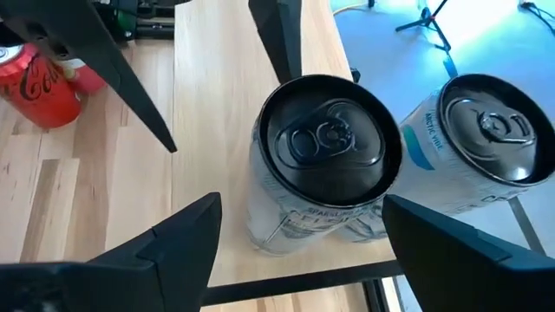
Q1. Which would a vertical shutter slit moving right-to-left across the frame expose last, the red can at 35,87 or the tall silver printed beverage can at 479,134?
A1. the red can

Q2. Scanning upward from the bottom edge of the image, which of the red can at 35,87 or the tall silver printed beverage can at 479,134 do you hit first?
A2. the tall silver printed beverage can

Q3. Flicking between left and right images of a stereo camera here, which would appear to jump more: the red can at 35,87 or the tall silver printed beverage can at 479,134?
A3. the tall silver printed beverage can

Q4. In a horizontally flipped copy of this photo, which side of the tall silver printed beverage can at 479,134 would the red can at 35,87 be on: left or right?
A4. right

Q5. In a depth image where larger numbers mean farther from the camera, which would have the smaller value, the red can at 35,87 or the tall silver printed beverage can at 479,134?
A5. the tall silver printed beverage can

